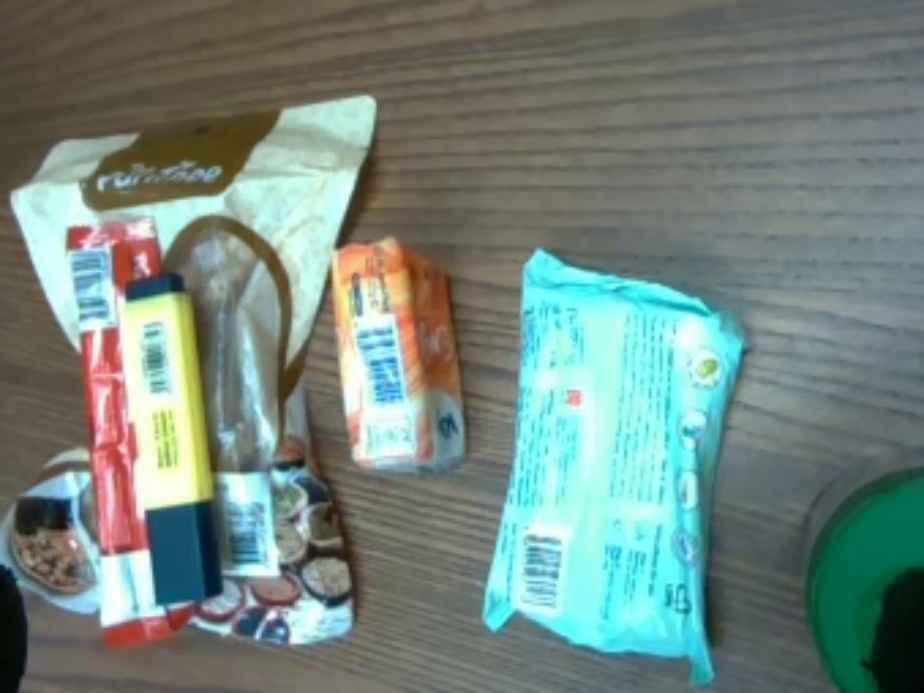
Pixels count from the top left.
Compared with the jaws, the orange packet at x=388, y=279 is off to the left.
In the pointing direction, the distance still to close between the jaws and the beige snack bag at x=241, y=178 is 24.8 centimeters.
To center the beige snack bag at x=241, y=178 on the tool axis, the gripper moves 8.3 centimeters to the left and 3.1 centimeters down.
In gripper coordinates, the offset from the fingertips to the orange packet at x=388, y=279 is 2.4 centimeters to the left, 4.9 centimeters down and 19.7 centimeters forward.
